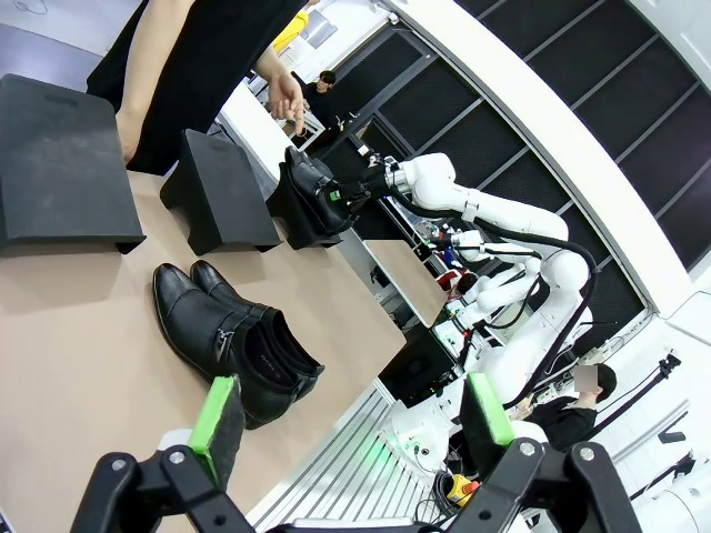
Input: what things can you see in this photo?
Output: there are black shoes, black slanted stands, a light tan table, white robot arms, a gripper with green pads and a few people.
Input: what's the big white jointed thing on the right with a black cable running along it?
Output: a robot arm
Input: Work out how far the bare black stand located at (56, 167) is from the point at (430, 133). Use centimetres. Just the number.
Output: 427
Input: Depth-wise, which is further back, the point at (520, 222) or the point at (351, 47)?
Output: point at (351, 47)
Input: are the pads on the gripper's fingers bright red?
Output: no, the pads on the gripper's fingers are bright green.
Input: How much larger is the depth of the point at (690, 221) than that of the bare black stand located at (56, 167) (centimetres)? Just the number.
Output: 272
